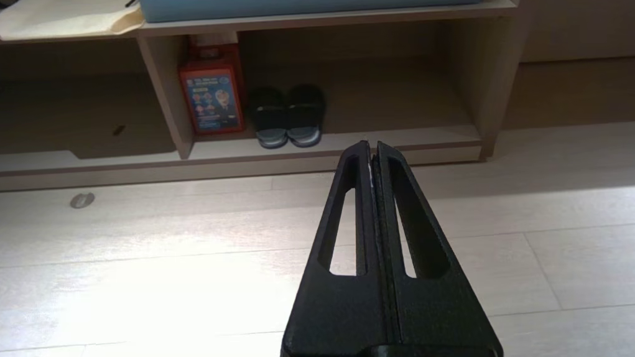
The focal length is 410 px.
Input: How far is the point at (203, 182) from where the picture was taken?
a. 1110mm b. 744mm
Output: a. 1110mm
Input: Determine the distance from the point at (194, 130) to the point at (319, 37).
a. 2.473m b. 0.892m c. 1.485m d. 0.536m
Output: d. 0.536m
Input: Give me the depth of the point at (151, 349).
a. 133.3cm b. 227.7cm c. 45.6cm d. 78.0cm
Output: d. 78.0cm
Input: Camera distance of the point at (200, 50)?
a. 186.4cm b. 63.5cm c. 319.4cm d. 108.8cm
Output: d. 108.8cm
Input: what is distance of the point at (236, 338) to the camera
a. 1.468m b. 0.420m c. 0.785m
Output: c. 0.785m
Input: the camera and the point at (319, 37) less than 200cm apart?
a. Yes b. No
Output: a. Yes
